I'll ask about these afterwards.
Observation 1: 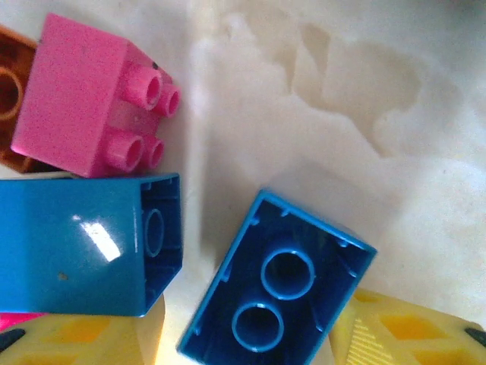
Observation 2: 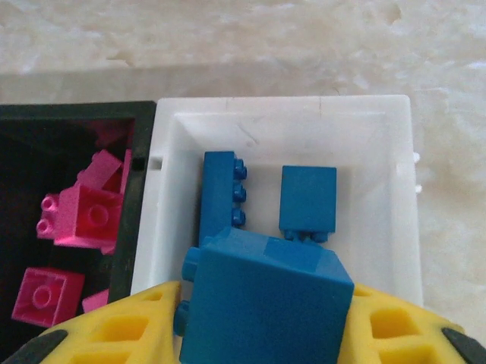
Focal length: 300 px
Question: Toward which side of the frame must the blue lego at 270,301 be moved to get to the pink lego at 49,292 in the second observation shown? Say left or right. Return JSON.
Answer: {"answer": "left"}

